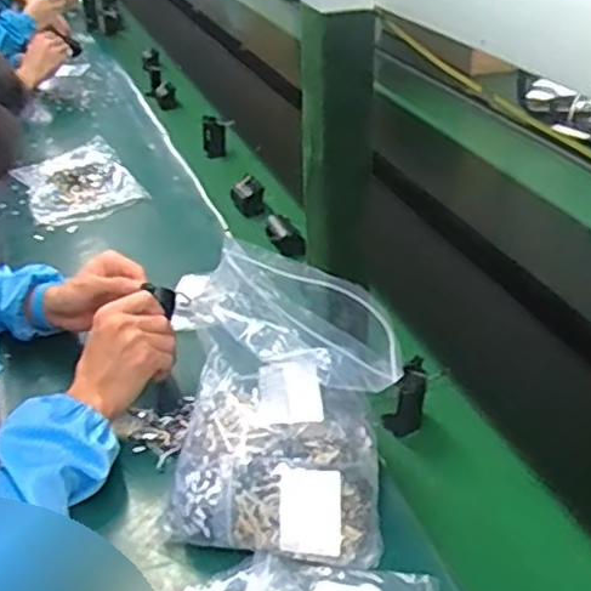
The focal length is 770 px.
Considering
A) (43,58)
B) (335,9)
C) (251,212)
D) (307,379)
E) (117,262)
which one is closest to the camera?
(335,9)

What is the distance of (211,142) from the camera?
1406mm

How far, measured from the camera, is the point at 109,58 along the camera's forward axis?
187.1 centimetres

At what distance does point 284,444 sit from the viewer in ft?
2.063

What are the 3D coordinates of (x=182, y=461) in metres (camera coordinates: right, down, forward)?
(-0.099, 0.147, 0.669)

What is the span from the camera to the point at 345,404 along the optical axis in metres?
0.706

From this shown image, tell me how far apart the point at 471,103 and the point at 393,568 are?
0.977 meters

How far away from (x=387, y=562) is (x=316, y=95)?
384 mm

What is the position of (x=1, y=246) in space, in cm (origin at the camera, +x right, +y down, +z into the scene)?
(-45.1, -7.4, 116.7)

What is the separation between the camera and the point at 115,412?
2.486 feet

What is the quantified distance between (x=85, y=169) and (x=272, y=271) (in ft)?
2.658

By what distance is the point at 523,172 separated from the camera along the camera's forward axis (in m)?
1.413

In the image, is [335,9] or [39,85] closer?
[335,9]

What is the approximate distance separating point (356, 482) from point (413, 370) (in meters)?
0.169

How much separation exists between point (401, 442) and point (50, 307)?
416mm

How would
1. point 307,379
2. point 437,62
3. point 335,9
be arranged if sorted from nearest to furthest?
point 335,9 < point 307,379 < point 437,62

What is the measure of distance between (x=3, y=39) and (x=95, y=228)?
828mm

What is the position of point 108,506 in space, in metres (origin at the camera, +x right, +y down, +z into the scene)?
(-0.179, 0.203, 0.723)

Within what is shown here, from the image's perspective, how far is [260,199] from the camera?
118.4cm

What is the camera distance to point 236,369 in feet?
2.344

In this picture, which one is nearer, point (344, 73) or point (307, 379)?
point (344, 73)

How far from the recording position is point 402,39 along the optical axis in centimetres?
129.8

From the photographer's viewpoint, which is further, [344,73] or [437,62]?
[437,62]
